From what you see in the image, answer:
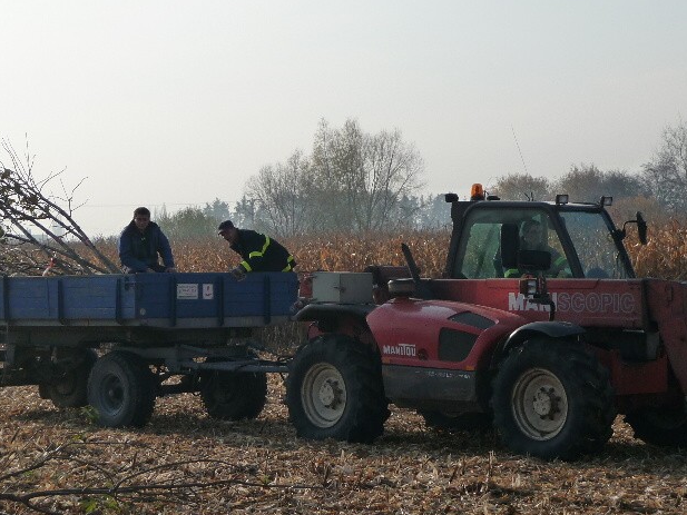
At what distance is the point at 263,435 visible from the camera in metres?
12.1

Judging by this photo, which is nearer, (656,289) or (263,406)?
(656,289)

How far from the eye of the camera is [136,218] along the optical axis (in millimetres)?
14211

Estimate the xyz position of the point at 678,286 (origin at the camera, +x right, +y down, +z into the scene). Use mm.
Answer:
(2753, 238, 10199)

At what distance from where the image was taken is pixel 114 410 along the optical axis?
13342mm

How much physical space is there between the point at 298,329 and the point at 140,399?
26.3 ft

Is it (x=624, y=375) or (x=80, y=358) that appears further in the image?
(x=80, y=358)

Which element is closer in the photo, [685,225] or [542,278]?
[542,278]

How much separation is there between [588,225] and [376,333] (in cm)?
209

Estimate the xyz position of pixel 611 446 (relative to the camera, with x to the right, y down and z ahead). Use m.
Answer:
(2.40, 1.69, 11.09)

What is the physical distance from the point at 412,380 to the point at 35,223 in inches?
288

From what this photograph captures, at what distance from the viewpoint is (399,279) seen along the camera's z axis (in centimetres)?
1123

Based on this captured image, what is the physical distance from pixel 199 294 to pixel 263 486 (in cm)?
499

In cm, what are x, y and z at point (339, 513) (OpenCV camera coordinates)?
(-3, 163, 792)

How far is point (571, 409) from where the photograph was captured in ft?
31.6

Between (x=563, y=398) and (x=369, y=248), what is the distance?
49.5ft

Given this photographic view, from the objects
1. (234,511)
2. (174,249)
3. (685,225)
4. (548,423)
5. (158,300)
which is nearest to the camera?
(234,511)

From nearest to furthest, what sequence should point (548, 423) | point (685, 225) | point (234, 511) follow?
point (234, 511)
point (548, 423)
point (685, 225)

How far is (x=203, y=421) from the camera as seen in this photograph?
1371cm

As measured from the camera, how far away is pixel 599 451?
10.0m

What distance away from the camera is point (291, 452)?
34.7 feet

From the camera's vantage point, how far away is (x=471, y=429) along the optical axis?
467 inches

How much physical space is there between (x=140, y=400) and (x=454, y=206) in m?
4.17
